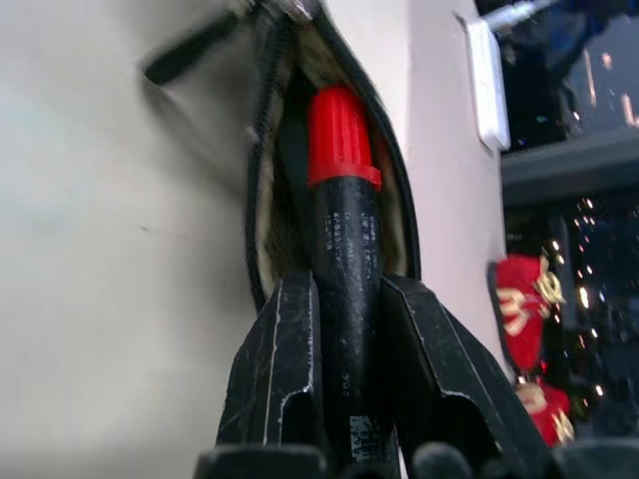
[request] distance camera the red marker at (339,180)
In m, please. Answer in JSON.
[reply] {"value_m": 0.101}
[request] Checking: how far is the point at (63,129) from my camera right now, in m? Answer in JSON.
[reply] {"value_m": 0.128}
[request] Depth reading at the point at (327,59), in m? Answer in JSON.
[reply] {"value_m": 0.110}
[request] Is the point at (190,164) further away from the camera than the point at (275,208)? Answer in JSON.
[reply] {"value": true}
[request] Looking at this photo, what's the depth of the point at (79,126), in m? Answer in JSON.
[reply] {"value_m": 0.132}
[request] What's the z-distance of the point at (288,39) from the camera, in m? Answer in JSON.
[reply] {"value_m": 0.117}
[request] The red marker at (339,180) to the point at (327,59), how far, in m? Answer in JSON.
[reply] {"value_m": 0.036}
[request] If you stretched a string from the point at (190,164) straight to the point at (63,129), how long would it be, in m? Answer in JSON.
[reply] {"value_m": 0.049}
